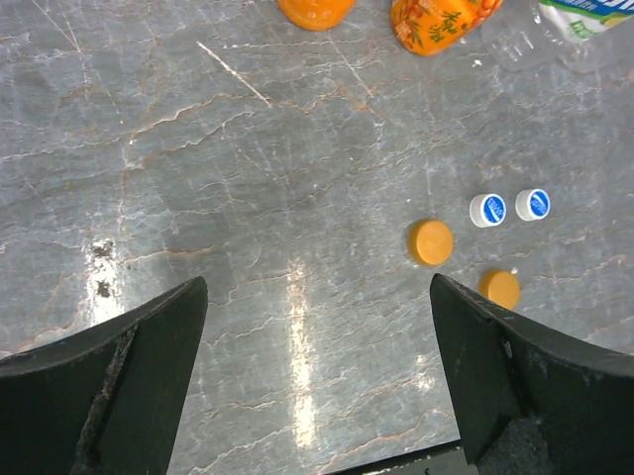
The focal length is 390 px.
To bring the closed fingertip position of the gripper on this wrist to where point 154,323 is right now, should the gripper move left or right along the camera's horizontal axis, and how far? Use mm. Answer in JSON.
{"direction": "left", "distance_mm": 44}

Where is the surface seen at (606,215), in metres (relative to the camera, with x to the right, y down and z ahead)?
(0.315, -0.026, 0.425)

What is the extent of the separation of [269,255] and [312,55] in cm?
16.2

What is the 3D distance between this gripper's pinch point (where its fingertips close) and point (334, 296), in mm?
163

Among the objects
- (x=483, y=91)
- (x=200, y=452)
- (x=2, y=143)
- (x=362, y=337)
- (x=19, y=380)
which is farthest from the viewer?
(x=483, y=91)

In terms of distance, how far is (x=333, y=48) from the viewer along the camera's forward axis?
313 millimetres

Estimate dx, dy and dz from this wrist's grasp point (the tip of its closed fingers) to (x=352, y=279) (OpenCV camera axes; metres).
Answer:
(0.025, 0.014, 0.166)

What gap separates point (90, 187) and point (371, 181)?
20.6 centimetres

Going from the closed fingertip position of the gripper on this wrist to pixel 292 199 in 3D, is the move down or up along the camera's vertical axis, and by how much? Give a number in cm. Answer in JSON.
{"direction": "up", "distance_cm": 4.9}

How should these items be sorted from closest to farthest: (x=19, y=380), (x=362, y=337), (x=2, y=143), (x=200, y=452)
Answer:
(x=19, y=380) → (x=2, y=143) → (x=200, y=452) → (x=362, y=337)

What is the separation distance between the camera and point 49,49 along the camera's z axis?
244mm

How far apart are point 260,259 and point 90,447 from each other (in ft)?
0.706

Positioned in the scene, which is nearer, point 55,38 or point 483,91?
point 55,38

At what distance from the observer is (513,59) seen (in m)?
0.364

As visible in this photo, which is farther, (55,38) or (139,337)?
(55,38)

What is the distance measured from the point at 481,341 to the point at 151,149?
0.244 meters

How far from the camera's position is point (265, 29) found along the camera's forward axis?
0.294 m

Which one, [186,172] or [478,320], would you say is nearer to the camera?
[478,320]

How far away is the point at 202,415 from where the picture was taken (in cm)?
27.3

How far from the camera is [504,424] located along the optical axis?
0.296ft

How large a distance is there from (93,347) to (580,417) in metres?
0.095

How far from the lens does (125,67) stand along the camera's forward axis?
0.852ft

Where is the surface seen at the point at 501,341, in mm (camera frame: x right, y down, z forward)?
(42, 24, 91)

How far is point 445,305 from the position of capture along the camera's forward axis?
0.132m

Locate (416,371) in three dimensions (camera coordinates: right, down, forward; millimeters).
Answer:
(81, 115, 335)

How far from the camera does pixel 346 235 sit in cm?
31.4

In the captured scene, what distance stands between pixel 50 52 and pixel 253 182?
15.1 cm
